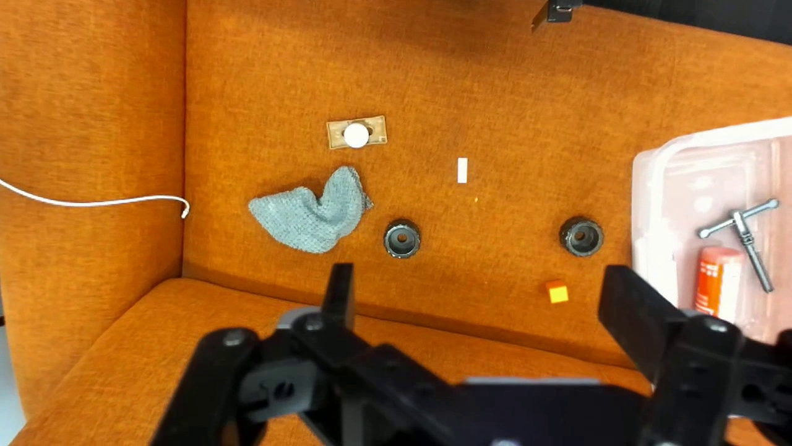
Query: How about the grey cloth, does it exceed 200 mm across? True or false?
Result: false
Query: How far is the orange cube at pixel (557, 293) from the white knob at pixel (357, 135)?
Result: 403 mm
Query: From the camera, how far is the white knob?
Result: 706 mm
Query: Tell me the distance between the camera and the orange cube.
Result: 724 mm
